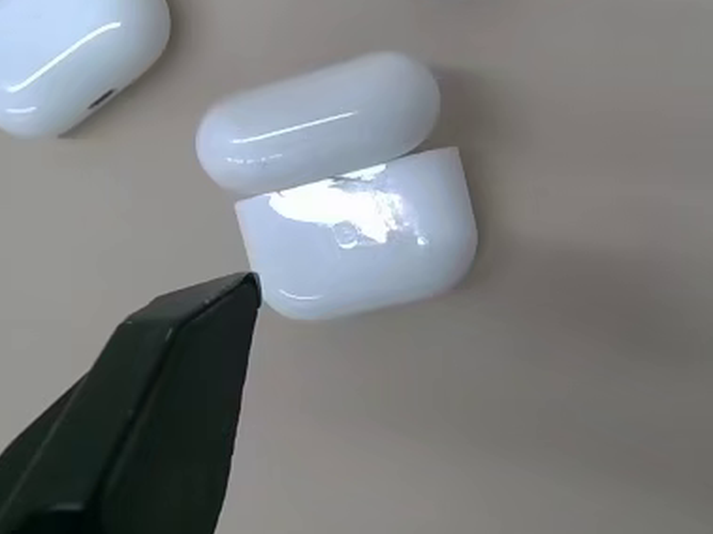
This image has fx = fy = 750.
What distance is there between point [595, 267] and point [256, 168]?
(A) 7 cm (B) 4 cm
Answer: (A)
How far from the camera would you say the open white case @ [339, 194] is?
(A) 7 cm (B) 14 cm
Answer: (B)
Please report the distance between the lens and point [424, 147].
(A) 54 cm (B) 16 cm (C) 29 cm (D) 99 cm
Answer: (B)
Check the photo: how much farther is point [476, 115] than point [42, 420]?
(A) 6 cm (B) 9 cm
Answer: (B)
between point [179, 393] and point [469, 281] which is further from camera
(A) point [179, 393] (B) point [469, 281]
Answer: (B)
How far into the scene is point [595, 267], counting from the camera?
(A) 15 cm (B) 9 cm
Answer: (A)
